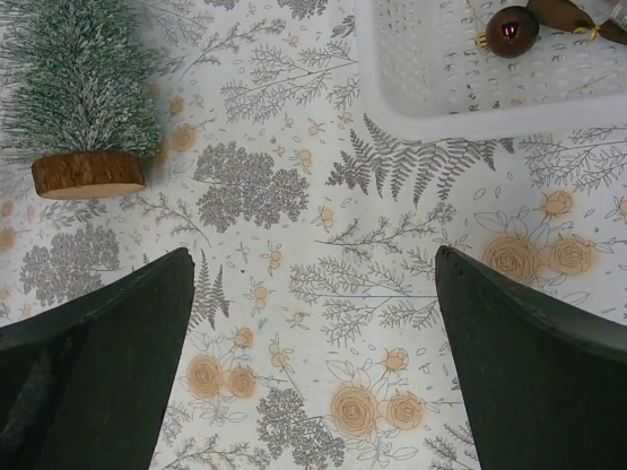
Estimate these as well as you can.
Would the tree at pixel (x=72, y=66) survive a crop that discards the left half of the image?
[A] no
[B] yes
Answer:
[A] no
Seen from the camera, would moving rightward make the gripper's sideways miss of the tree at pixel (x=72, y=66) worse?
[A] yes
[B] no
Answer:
[A] yes
